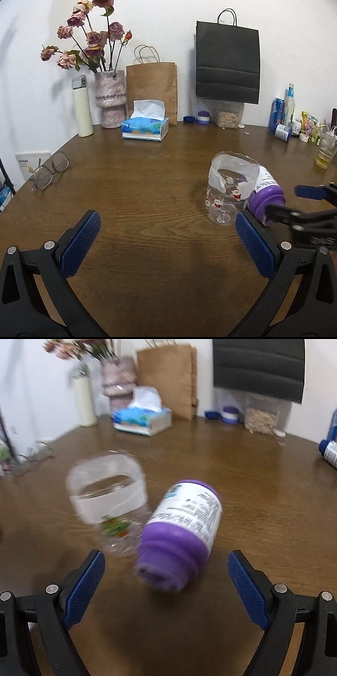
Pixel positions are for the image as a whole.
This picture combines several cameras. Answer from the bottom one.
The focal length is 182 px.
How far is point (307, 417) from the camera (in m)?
0.439
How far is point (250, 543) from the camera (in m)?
0.195
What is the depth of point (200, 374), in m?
0.506
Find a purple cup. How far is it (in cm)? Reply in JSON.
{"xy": [181, 534], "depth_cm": 13.8}
